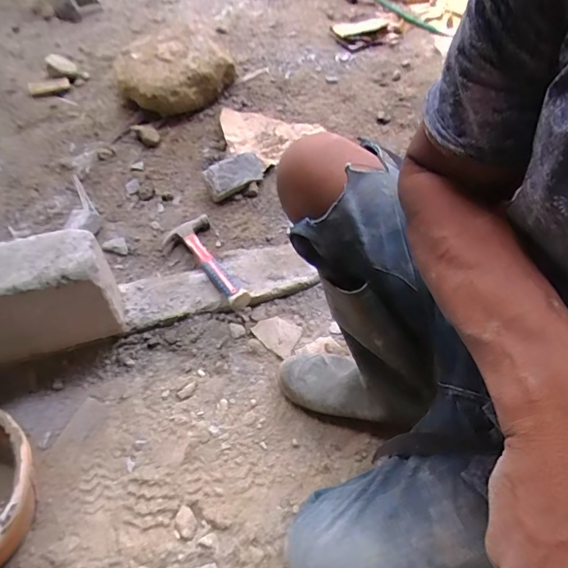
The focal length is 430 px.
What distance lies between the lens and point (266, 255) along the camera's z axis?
0.921m

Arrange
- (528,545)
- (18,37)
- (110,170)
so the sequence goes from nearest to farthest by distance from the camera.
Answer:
(528,545) < (110,170) < (18,37)

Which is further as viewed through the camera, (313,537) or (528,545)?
(313,537)

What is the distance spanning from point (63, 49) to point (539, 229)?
1683 millimetres

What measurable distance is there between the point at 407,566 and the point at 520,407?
359 mm

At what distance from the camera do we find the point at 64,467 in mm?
717

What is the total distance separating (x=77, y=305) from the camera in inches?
27.14

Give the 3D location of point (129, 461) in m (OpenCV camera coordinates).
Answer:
(-0.259, 0.298, 0.728)

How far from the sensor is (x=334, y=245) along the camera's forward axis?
51.9 cm

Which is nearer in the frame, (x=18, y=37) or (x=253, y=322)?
(x=253, y=322)

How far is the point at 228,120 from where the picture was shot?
118.9cm

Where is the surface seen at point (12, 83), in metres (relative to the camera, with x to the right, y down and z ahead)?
(-0.834, -0.614, 1.329)

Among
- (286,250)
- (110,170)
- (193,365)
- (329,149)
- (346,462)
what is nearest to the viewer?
(329,149)

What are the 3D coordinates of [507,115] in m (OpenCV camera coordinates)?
(0.131, -0.099, 0.255)

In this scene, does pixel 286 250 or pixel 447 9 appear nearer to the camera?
pixel 286 250

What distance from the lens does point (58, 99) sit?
1.297 metres

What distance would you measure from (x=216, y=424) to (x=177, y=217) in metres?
0.506

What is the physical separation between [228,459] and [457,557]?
38.7 cm

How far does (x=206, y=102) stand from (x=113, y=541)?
1.085 metres

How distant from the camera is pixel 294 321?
0.868 m

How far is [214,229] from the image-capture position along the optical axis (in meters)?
1.004

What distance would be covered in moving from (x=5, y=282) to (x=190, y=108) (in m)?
0.788

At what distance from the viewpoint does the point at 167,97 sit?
1189 millimetres
